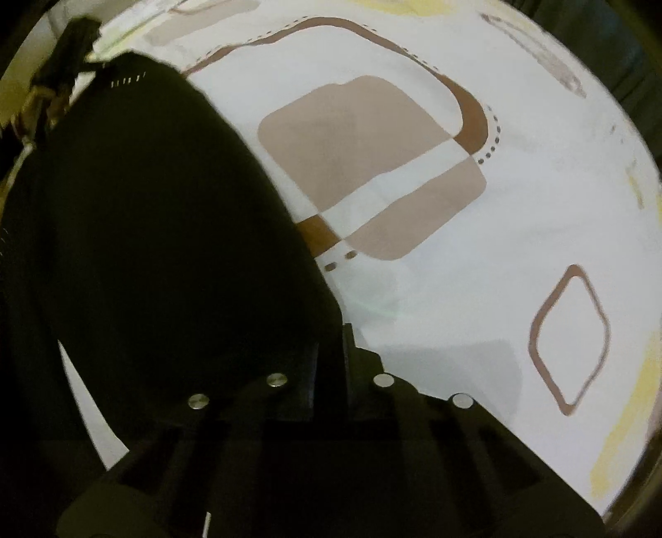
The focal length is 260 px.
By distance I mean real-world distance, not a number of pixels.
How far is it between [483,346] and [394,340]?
0.167ft

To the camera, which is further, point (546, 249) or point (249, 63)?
point (249, 63)

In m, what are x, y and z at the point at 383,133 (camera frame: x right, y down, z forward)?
(0.032, -0.082, 0.139)

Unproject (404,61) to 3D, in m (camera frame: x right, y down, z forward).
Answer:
(0.062, -0.176, 0.159)

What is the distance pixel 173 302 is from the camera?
0.113 metres

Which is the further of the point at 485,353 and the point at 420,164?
the point at 420,164

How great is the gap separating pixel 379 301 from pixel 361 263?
0.066 ft

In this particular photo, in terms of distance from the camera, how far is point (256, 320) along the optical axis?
0.113m

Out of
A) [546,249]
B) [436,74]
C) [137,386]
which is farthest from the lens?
[436,74]

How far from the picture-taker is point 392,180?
132mm

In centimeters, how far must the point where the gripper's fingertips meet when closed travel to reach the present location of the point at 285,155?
10.4

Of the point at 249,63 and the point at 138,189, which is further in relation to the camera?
the point at 249,63

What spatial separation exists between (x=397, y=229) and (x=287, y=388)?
0.091 metres

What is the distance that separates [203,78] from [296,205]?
16.3 cm

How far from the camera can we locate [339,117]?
0.463 feet

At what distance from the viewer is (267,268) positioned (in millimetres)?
118

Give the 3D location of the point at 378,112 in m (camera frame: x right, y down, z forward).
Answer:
(0.030, -0.101, 0.143)

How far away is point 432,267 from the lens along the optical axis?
4.79 inches

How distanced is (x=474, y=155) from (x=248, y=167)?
0.467ft

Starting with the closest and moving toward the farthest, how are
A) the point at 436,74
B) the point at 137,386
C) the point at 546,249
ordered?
the point at 137,386
the point at 546,249
the point at 436,74

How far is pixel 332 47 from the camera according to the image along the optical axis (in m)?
0.161

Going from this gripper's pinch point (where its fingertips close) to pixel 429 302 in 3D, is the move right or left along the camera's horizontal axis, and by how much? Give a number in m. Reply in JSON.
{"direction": "right", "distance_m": 0.047}

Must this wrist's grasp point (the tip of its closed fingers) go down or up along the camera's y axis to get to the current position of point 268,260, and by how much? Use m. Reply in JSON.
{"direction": "up", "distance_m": 0.040}

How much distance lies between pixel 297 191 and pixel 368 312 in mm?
72

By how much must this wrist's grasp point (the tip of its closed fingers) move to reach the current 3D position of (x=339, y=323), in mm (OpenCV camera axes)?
(3, -11, -14)

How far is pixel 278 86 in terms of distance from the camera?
0.148 meters

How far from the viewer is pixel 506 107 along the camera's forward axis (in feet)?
0.502
